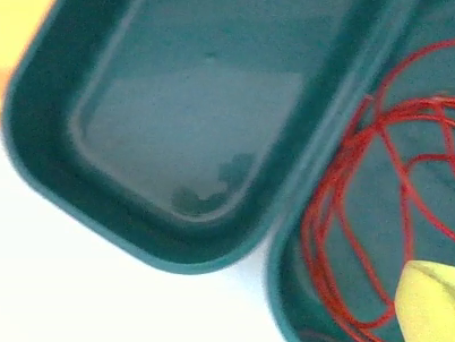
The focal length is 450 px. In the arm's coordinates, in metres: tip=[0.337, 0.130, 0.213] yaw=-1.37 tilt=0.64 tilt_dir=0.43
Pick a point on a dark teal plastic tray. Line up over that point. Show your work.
Dark teal plastic tray: pixel (207, 39)
Going straight down, the gripper lands at: (226, 224)
Gap right in the image ≈ -0.012 m
Gap up in the image ≈ 0.122 m
Image right, in the arm's axes = (cos(yaw), sin(yaw)) = (cos(-1.37), sin(-1.37)) = (0.199, -0.980)
Image up, in the arm's axes = (-sin(yaw), cos(yaw)) = (0.980, 0.199)
Move = gap right × image right + gap up × image up = -0.012 × (0.199, -0.980) + 0.122 × (0.980, 0.199) = (0.117, 0.036) m
Goal = tip + move = (0.337, 0.130) + (0.117, 0.036) = (0.454, 0.166) m
Length of the move = √(0.117² + 0.036²) = 0.122 m
Lined up before the move (within 0.02 m)? 0.122 ≥ 0.02, so no
